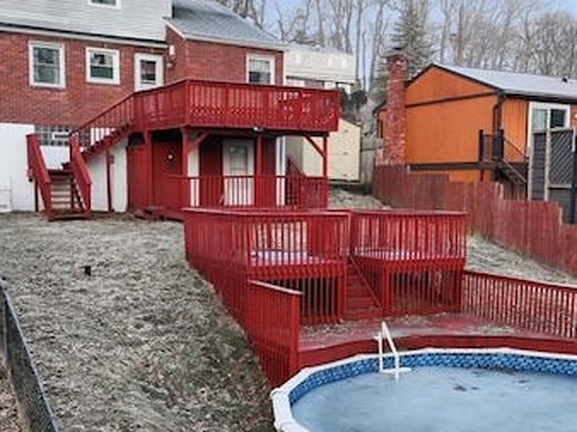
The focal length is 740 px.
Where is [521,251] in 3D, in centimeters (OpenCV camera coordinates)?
(597, 91, 1856)

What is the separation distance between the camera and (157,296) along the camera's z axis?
1124 centimetres

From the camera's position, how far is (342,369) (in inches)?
364

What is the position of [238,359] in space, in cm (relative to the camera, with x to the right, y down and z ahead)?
(-66, 191, 984)

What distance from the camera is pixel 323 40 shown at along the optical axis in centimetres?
5772

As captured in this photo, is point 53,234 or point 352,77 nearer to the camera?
point 53,234

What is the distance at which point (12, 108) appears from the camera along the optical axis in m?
21.2

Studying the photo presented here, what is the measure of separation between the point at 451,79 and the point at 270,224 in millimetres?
17755

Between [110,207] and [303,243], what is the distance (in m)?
10.8

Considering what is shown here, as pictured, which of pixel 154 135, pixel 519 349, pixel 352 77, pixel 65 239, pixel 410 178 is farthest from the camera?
pixel 352 77

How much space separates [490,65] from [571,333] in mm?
51198

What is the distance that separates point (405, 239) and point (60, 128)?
13.4m

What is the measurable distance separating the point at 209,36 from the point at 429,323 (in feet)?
47.1

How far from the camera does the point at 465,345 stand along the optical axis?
10373 mm

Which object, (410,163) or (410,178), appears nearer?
(410,178)

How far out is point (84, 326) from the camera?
978 centimetres

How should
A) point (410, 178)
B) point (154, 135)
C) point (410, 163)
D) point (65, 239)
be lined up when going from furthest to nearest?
point (410, 163), point (410, 178), point (154, 135), point (65, 239)

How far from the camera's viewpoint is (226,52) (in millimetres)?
23374

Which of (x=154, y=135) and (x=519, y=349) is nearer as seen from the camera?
(x=519, y=349)

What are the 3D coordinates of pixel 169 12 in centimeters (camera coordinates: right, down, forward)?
(-360, -623, 2375)

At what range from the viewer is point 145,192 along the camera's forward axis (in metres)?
19.7

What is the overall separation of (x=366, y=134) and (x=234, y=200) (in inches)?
672

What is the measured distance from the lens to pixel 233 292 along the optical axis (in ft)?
35.9
